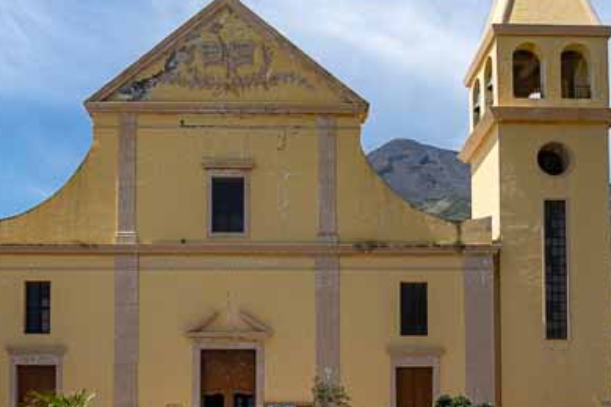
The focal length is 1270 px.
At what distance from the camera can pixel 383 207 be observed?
33.0m

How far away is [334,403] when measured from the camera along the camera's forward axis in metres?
31.0

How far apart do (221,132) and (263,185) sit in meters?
1.77

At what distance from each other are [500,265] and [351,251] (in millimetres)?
3857

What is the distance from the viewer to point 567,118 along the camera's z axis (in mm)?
32698

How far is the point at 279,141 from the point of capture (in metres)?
33.0

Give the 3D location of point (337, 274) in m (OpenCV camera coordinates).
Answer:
(0.82, 1.82, 32.52)

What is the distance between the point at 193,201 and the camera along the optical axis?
107 ft

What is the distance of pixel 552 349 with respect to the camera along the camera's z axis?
32.3 meters

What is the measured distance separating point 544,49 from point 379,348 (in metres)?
8.88

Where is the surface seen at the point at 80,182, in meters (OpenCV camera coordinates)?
(-5.82, -0.55, 32.77)

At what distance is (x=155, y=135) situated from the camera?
3291cm

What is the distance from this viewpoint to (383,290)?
107ft

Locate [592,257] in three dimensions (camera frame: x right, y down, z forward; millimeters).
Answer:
(7360, 1382, 32563)

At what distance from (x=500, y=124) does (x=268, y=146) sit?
6.05 m

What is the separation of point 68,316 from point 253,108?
7112mm

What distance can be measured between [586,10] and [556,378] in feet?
31.7

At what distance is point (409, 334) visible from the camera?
106ft
